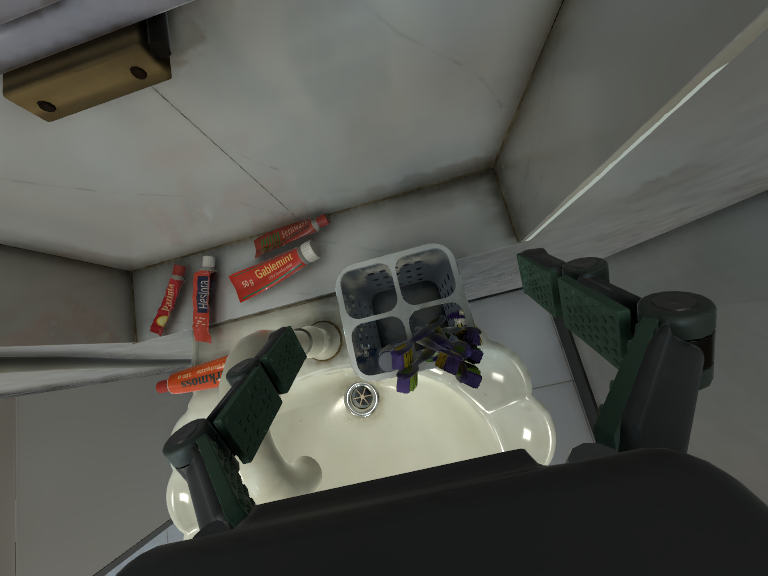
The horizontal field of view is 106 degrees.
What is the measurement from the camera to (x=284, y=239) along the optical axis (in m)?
0.409

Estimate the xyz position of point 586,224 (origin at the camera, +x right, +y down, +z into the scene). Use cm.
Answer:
(25.5, -8.0, 36.3)

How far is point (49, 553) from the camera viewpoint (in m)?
0.636

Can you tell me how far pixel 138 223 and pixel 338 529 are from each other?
41.2 centimetres

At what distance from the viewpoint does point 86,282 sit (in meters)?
0.380

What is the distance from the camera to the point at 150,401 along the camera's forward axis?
3.088 feet

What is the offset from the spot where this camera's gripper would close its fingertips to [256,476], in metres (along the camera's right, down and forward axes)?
(-0.093, 0.107, 0.015)

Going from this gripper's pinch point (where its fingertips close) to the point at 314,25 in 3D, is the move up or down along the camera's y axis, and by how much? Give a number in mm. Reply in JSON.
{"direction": "up", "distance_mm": 173}

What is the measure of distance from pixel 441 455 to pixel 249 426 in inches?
16.46

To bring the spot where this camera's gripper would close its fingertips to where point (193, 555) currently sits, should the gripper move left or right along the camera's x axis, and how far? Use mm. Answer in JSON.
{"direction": "left", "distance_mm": 41}

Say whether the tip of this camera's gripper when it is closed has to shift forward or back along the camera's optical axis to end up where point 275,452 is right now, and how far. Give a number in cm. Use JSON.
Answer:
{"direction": "forward", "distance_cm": 2.7}

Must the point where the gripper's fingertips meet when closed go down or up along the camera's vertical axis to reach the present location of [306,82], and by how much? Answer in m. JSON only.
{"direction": "up", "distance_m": 0.163}

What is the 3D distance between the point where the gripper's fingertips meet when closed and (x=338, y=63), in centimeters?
17.8

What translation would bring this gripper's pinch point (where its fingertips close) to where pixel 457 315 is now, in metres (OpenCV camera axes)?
(0.066, 0.016, 0.134)

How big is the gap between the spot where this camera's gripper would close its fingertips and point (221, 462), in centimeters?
10.9

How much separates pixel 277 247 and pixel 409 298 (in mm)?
197

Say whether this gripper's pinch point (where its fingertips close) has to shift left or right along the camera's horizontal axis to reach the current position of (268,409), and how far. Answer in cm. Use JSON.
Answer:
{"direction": "left", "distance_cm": 6.5}

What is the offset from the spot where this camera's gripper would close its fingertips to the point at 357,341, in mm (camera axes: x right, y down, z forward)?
(-38, 41, 121)

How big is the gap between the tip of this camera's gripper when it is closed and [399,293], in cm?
10.1

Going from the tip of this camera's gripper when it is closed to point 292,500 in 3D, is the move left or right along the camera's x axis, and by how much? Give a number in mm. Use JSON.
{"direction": "left", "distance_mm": 28}
